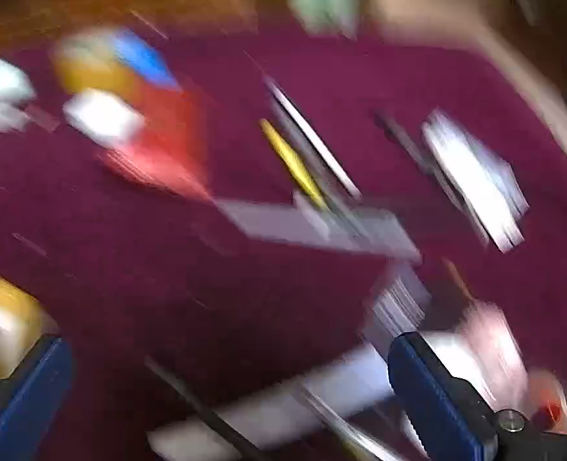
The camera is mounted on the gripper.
<question>What's the depth to the spot at (353, 426)?</question>
<answer>8.5in, roughly.</answer>
<question>How far does the camera sit from the purple tablecloth at pixel (152, 265)?</question>
<answer>It's roughly 11.1in from the lens.</answer>
<question>Find the depth of the spot at (505, 343).</question>
<answer>Depth: 9.5in.</answer>
